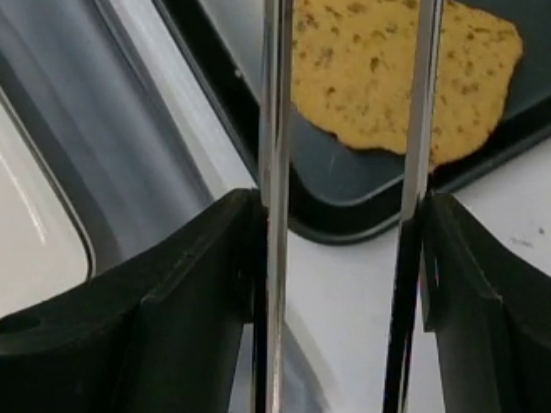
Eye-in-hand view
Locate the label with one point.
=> I don't see a label.
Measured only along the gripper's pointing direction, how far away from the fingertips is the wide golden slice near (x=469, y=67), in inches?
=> 5.3 inches
